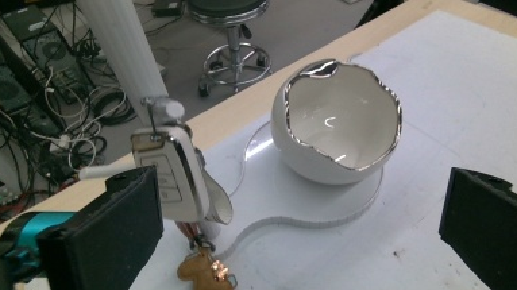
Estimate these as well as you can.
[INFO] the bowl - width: 123 mm
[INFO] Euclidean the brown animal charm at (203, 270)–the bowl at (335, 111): 226 mm
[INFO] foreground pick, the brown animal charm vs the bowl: the brown animal charm
